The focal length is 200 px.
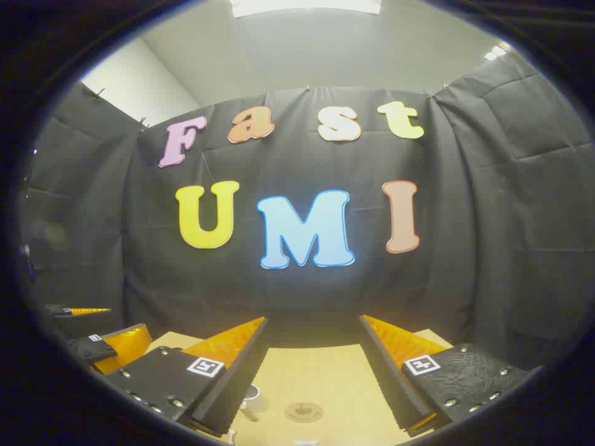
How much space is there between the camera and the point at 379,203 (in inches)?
28.05

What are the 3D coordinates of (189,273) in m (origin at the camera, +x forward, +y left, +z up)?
(0.769, 0.468, -0.233)

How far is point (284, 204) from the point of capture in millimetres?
749

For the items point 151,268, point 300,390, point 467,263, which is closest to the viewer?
point 300,390

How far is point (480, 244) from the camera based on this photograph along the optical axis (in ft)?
1.928

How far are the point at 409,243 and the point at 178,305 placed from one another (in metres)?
1.040

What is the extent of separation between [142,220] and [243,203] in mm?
541

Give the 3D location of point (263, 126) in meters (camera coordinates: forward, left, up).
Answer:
(0.888, 0.171, 0.535)

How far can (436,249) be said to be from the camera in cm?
65.9

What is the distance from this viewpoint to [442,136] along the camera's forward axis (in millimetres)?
723

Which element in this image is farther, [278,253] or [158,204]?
[158,204]

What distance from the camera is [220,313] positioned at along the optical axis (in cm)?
72.6

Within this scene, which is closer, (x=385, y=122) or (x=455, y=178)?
(x=455, y=178)

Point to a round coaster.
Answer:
(304, 411)

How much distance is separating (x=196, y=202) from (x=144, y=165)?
0.439m

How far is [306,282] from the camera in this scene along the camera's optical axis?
696 millimetres

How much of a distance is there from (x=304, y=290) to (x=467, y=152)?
1025mm

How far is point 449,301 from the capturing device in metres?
0.613
